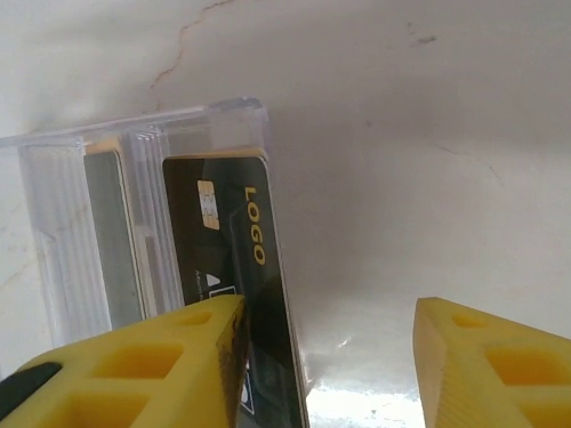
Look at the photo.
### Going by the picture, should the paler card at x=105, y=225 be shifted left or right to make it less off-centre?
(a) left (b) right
(b) right

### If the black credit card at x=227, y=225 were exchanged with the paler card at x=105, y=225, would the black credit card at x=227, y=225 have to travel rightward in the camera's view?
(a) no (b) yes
(a) no

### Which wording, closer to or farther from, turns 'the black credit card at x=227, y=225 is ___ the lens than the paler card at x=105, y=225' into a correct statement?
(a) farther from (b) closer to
(b) closer to

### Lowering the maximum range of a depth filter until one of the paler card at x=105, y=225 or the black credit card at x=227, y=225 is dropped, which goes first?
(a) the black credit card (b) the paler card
(b) the paler card

